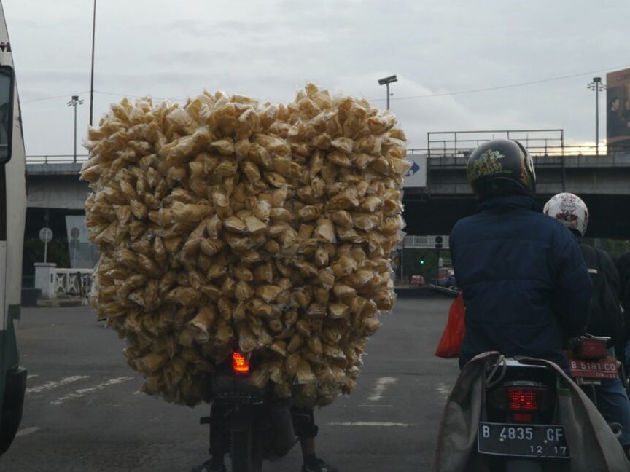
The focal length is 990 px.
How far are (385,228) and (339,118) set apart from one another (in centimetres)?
70

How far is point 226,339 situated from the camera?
17.8 feet

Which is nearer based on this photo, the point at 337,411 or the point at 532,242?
the point at 532,242

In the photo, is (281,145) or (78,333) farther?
(78,333)

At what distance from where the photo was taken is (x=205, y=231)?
5.36 metres

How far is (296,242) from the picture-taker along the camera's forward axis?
5.43 metres

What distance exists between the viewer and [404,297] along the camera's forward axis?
49520mm

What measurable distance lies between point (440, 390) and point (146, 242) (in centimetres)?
617

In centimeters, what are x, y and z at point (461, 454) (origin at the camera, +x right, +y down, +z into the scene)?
(62, 93, 419)

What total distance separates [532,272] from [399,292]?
186 ft

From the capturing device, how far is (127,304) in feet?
18.5

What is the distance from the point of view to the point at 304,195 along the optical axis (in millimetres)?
5547

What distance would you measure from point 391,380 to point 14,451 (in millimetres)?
5668

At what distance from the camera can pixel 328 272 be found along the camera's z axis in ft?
18.0

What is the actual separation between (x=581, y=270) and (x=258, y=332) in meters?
1.83

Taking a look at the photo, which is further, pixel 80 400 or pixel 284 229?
pixel 80 400

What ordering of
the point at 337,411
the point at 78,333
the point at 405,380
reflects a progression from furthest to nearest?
1. the point at 78,333
2. the point at 405,380
3. the point at 337,411

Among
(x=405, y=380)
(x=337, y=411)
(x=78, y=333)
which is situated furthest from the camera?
(x=78, y=333)

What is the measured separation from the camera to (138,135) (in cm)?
562

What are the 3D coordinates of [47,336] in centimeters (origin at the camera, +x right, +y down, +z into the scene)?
(-511, 191, 1876)

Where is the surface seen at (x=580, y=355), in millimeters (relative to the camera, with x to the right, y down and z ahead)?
(1391, 626, 5216)

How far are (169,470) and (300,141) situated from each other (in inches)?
98.2

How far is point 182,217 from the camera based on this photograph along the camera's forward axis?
5332mm
